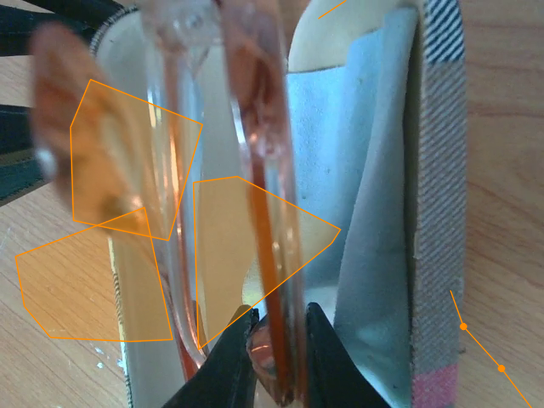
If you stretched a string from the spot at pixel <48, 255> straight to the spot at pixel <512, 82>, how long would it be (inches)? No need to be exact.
around 9 in
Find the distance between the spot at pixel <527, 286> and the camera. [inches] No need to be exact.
around 4 in
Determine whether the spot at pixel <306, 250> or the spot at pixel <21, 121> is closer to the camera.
the spot at pixel <21, 121>
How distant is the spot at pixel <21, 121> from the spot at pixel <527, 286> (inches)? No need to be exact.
around 6 in
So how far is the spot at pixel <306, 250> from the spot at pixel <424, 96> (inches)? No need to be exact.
around 2 in
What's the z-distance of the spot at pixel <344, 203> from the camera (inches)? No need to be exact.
around 4 in
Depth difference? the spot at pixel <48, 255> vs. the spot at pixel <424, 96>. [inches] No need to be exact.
around 4 in
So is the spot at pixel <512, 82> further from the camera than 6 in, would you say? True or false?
false
